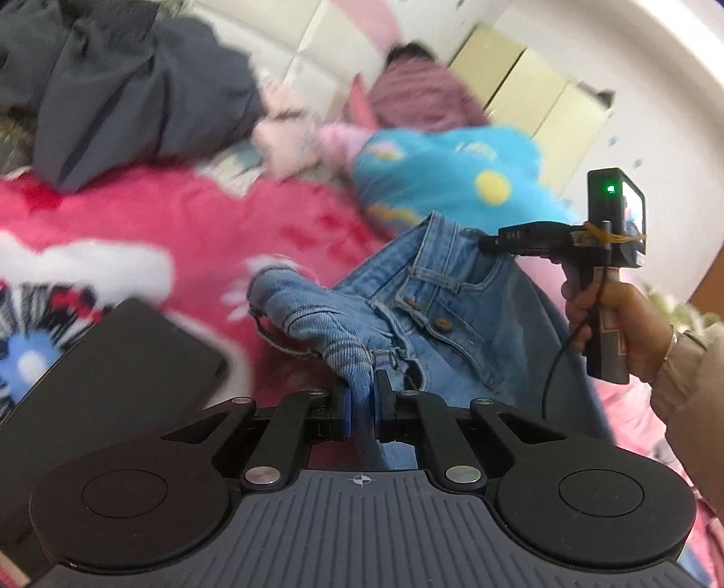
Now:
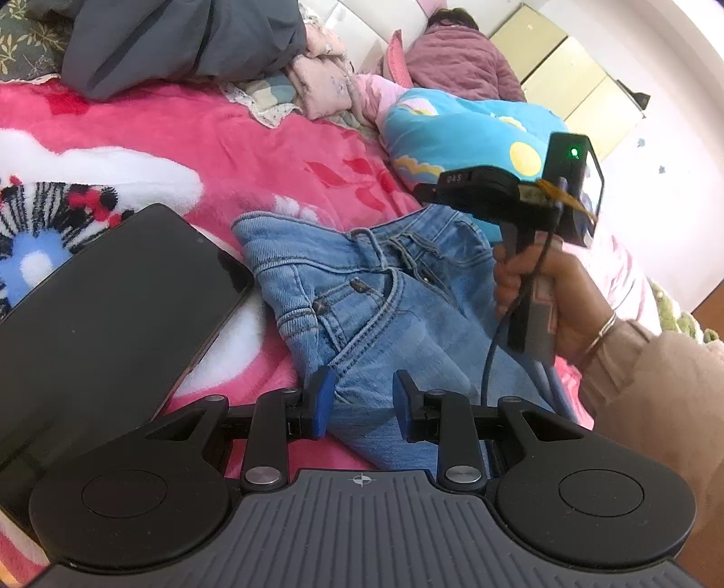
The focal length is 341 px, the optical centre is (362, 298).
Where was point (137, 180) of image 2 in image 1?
[113, 274]
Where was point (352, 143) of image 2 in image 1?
[322, 199]
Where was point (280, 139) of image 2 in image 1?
[250, 208]
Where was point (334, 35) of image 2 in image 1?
[291, 92]
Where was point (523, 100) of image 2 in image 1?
[489, 122]
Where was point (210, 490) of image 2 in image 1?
on the gripper
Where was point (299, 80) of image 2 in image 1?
[262, 144]
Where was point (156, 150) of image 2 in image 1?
[129, 239]
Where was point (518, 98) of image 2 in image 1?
[484, 122]
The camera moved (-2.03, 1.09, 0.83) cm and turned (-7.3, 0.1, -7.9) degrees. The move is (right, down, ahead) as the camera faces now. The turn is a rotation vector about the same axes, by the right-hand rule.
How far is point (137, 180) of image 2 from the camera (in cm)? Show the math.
Match in image 1: (113, 274)
Lens distortion: too large to triangulate
Estimated depth: about 15.8 cm
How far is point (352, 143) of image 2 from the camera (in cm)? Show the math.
Match in image 1: (322, 199)
Lens distortion: too large to triangulate
Estimated depth: about 48.5 cm
